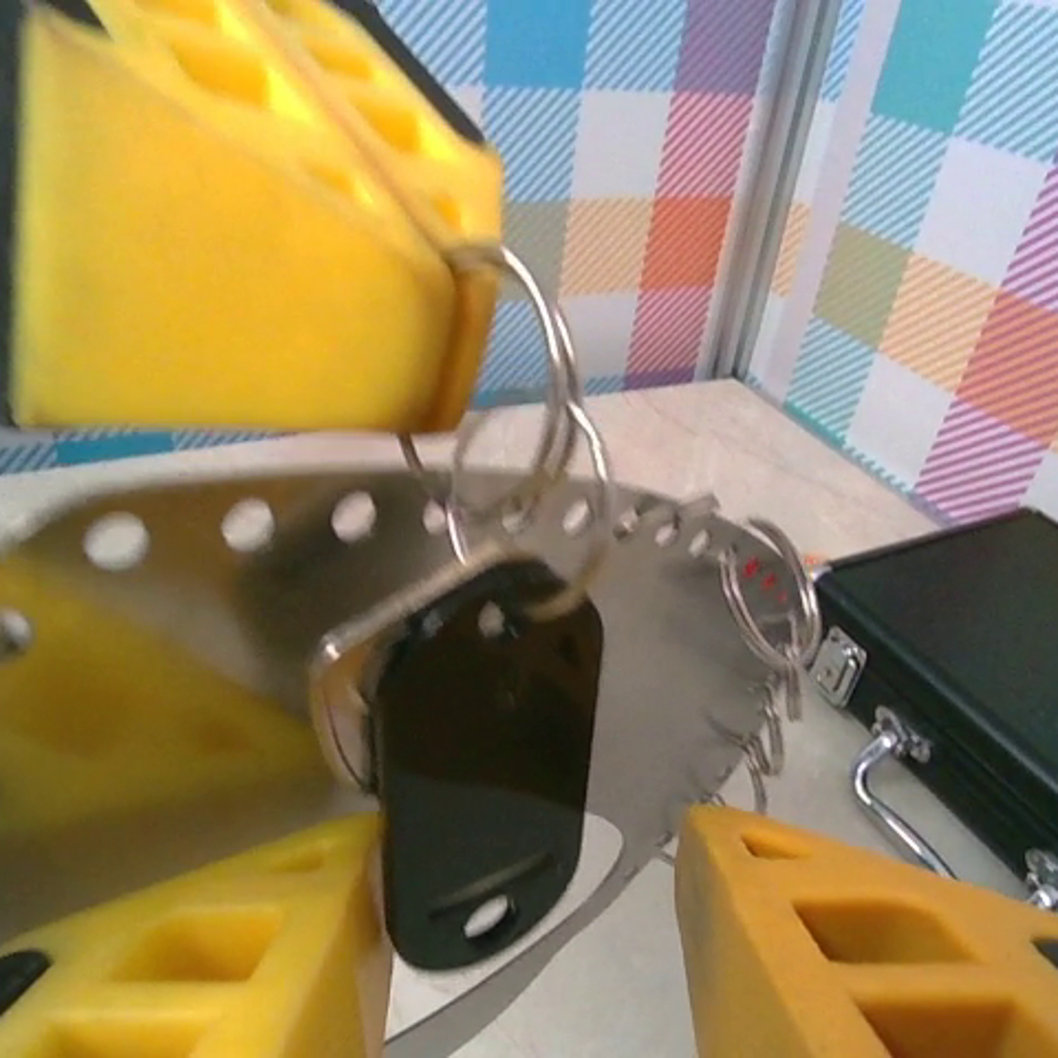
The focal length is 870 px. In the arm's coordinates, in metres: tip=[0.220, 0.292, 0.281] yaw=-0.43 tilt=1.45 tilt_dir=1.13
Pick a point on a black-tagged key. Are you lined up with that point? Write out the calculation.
Black-tagged key: pixel (488, 772)
Spot straight below the gripper: (530, 883)
Gap right in the picture ~ -0.005 m
Gap up in the picture ~ 0.004 m
Picture right, in the arm's axes = (cos(yaw), sin(yaw)) = (cos(-0.43), sin(-0.43)) = (0.909, -0.417)
Picture up, in the arm's axes = (-sin(yaw), cos(yaw)) = (0.417, 0.909)
Move = gap right * picture right + gap up * picture up = -0.005 * (0.909, -0.417) + 0.004 * (0.417, 0.909) = (-0.003, 0.006) m
New position = tip + move = (0.220, 0.292) + (-0.003, 0.006) = (0.217, 0.298) m
Distance to move = sqrt((-0.003)**2 + 0.006**2) = 0.007 m
Lined up (within 0.02 m)? 0.007 < 0.02, so yes
